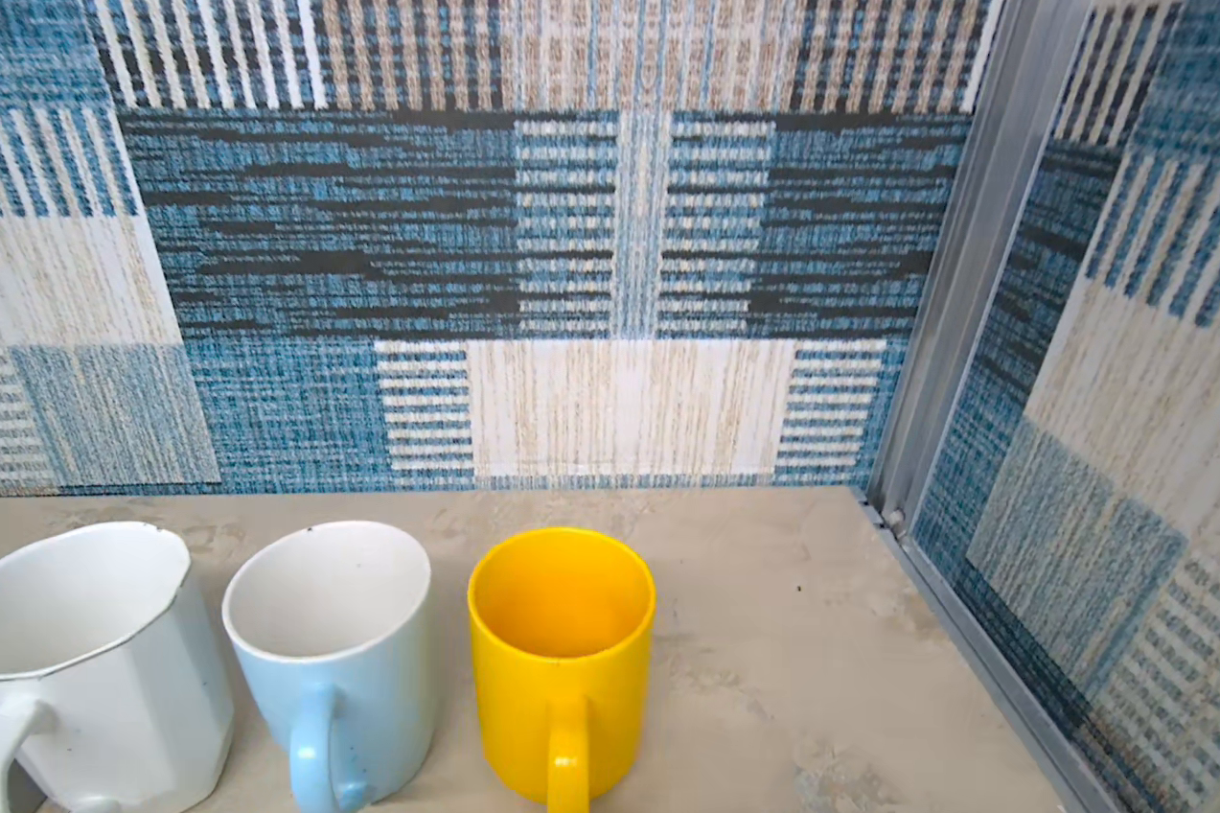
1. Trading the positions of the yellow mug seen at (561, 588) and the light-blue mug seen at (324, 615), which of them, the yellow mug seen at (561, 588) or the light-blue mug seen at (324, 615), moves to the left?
The yellow mug.
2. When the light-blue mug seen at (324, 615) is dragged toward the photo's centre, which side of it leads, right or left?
Right.
